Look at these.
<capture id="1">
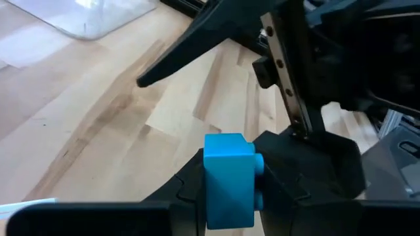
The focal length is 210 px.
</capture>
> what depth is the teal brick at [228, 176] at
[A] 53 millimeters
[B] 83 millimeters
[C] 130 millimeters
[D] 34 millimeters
B
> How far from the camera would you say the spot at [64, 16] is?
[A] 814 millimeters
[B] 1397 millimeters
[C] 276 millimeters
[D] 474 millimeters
C
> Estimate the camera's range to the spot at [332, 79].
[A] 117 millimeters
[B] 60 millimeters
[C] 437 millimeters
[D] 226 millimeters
A
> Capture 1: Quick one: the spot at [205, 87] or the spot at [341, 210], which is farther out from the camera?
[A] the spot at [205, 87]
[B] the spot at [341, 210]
A
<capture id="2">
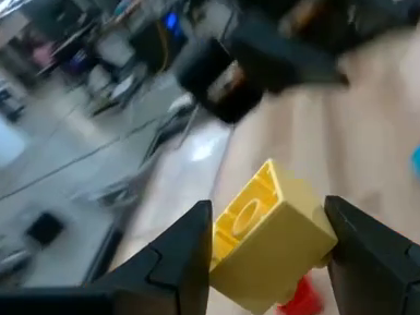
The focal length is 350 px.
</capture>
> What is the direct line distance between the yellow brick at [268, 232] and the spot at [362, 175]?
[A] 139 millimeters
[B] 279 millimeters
B
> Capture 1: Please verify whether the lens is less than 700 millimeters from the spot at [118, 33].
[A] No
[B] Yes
B
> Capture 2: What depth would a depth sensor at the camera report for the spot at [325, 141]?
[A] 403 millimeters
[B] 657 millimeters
A
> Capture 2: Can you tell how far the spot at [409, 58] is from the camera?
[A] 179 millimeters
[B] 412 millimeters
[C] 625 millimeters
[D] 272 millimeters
B
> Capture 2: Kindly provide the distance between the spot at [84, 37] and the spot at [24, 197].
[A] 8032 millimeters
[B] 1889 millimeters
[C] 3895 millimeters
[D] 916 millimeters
B
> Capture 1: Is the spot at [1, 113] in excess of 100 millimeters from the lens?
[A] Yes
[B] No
A
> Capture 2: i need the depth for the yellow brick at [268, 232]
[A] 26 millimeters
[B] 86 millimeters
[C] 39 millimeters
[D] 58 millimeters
B
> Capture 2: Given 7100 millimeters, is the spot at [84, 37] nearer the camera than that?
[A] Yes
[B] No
A
